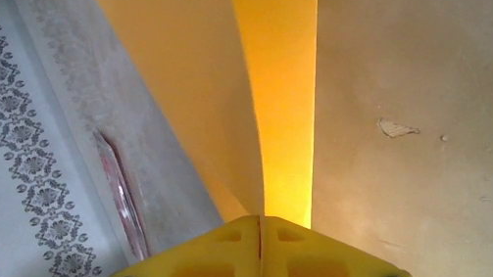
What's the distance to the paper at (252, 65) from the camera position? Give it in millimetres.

111 millimetres

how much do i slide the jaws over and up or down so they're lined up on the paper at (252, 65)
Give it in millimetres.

Left: 2 millimetres and up: 31 millimetres

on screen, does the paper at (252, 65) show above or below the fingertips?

Above

